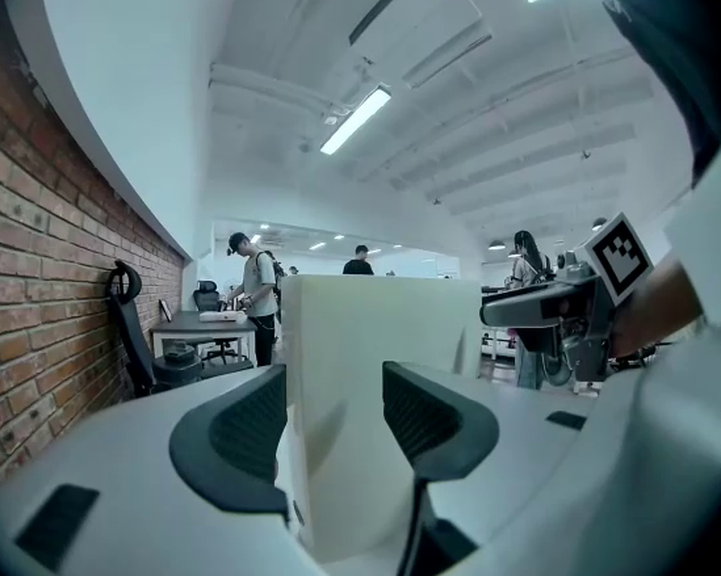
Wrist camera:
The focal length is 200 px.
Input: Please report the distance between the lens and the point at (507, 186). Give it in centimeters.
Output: around 419.3 centimeters
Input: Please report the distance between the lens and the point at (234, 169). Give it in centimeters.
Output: around 242.1 centimeters
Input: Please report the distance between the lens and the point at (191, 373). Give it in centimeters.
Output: around 23.9 centimeters
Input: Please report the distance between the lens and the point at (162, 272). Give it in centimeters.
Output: around 121.4 centimeters
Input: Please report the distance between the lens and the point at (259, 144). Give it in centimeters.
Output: around 235.1 centimeters
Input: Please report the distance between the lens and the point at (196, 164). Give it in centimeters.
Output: around 139.2 centimeters
